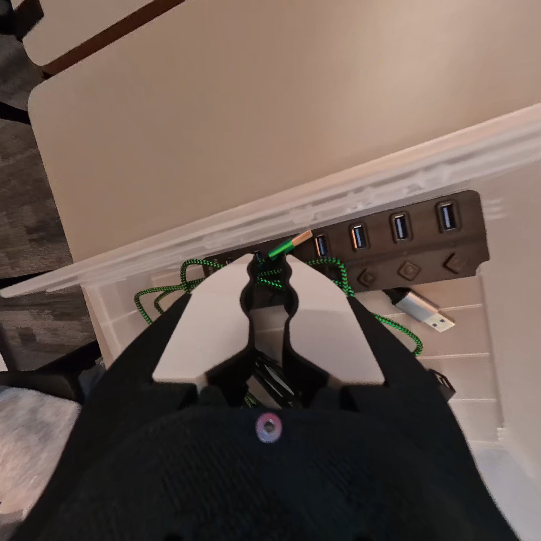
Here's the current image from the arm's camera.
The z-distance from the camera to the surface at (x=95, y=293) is 18.6 cm.
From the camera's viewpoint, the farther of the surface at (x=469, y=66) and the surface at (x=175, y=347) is the surface at (x=469, y=66).
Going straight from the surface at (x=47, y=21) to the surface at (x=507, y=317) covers 45.2 cm.
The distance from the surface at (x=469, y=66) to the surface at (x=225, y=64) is 15.2 cm.
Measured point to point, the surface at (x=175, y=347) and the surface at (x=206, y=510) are 4.2 cm apart.
